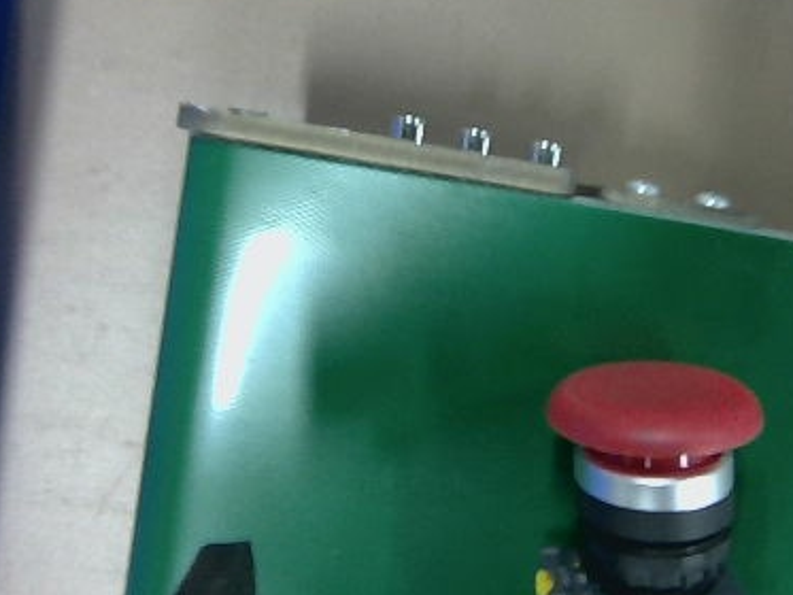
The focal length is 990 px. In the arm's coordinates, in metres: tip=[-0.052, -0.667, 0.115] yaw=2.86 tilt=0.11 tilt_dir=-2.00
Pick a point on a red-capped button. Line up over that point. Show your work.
Red-capped button: pixel (653, 430)
Going straight down, the gripper lands at: (546, 484)
Offset right in the picture ≈ 0.020 m
Offset up in the picture ≈ 0.014 m
Picture right, in the arm's axes = (cos(yaw), sin(yaw)) = (cos(2.86), sin(2.86)) = (-0.961, 0.278)
Picture up, in the arm's axes = (-sin(yaw), cos(yaw)) = (-0.278, -0.961)
Move = offset right × picture right + offset up × picture up = 0.020 × (-0.961, 0.278) + 0.014 × (-0.278, -0.961) = (-0.023, -0.008) m
Target = tip + move = (-0.052, -0.667) + (-0.023, -0.008) = (-0.075, -0.675) m
Length of the move = √((-0.023)² + (-0.008)²) = 0.024 m
Lined up before the move (within 0.02 m)? 0.024 ≥ 0.02, so no
